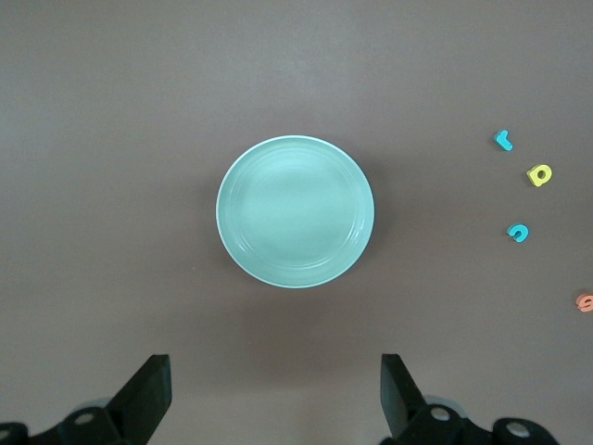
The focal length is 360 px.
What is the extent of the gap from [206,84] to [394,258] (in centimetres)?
32.8

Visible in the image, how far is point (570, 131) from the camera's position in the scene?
1.460ft

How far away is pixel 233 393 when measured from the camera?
55.4 centimetres

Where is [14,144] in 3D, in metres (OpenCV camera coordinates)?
(-0.355, -0.102, 0.443)

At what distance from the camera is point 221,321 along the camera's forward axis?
51.7 cm

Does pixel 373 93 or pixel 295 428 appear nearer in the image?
pixel 373 93

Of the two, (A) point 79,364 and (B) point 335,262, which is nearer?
(B) point 335,262

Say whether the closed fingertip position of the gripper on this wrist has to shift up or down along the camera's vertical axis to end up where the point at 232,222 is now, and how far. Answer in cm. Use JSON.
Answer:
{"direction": "up", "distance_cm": 6.8}

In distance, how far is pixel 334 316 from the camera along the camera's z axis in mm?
517

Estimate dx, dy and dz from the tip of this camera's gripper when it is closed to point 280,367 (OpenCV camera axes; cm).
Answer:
(-1.9, 15.1, 37.7)

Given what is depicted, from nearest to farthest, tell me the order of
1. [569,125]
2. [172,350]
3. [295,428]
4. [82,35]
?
[82,35], [569,125], [172,350], [295,428]

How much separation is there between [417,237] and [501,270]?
133 millimetres

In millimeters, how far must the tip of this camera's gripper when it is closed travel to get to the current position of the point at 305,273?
318

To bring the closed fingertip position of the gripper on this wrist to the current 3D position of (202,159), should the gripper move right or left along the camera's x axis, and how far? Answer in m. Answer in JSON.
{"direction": "left", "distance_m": 0.112}

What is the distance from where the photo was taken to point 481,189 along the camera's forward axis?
466mm

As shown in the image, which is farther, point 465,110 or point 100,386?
point 100,386

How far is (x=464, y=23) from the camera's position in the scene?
40.9 centimetres

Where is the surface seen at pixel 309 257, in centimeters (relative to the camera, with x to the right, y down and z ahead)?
(1.3, 4.1, 48.4)

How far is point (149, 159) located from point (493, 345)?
55.2cm

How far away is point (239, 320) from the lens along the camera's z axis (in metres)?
0.518

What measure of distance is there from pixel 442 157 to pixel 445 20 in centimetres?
15.5

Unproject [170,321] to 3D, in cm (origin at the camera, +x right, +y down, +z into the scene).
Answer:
(-18.6, 13.7, 51.7)

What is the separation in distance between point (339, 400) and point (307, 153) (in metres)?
0.386

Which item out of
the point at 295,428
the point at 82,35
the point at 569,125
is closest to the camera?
the point at 82,35

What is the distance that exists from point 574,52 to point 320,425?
0.618 m

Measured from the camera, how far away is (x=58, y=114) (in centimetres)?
43.3

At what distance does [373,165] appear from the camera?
455mm
